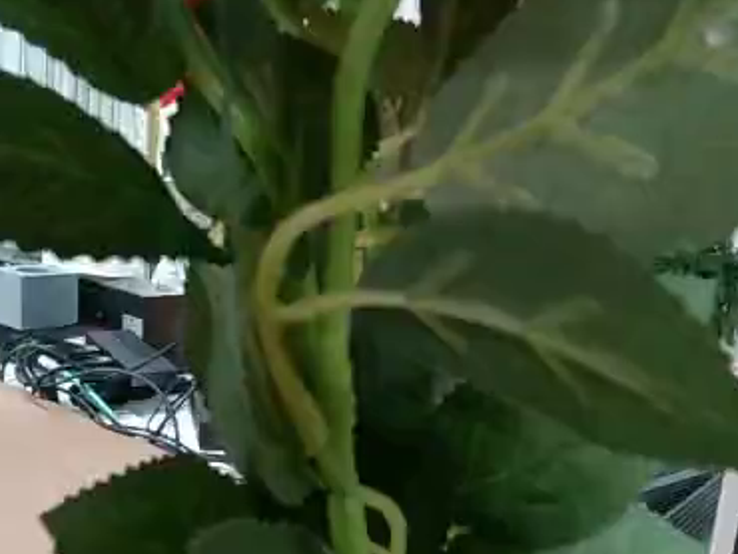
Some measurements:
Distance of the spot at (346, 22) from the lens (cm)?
I'd estimate 8 cm.
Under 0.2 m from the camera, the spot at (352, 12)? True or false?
True.
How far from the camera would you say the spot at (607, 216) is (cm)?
About 7 cm from the camera.
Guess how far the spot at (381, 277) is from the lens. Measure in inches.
The camera is 3 in from the spot at (381, 277).
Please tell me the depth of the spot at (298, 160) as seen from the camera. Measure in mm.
About 87 mm.
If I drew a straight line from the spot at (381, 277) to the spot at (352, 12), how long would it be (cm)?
3 cm or so.
